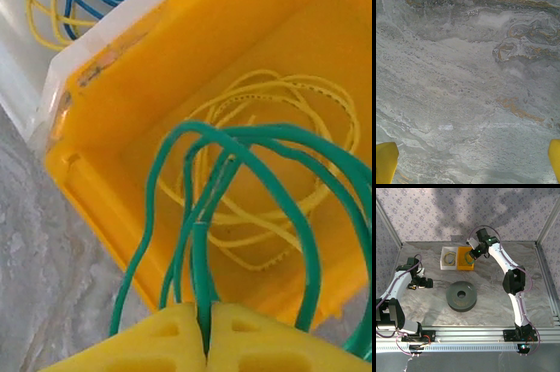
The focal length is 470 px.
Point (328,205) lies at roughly 0.221 metres from the camera.
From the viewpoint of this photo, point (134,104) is 0.205 metres away.
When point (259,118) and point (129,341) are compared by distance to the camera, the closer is point (129,341).
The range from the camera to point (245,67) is 0.235 metres.
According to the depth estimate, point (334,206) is 0.219 metres from the camera.
